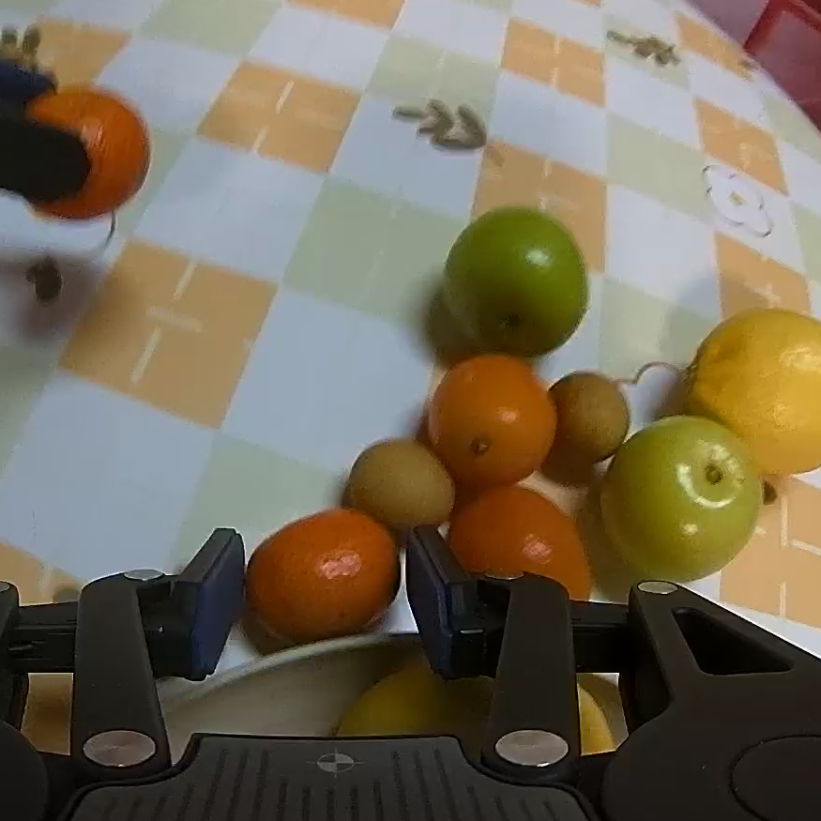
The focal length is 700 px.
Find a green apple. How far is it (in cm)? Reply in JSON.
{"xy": [514, 281], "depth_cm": 19.3}
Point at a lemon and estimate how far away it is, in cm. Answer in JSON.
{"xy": [778, 389], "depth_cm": 17.9}
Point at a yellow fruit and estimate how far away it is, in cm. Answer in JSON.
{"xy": [415, 705], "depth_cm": 12.1}
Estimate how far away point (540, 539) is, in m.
0.160
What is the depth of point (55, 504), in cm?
18.3
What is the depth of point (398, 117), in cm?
27.5
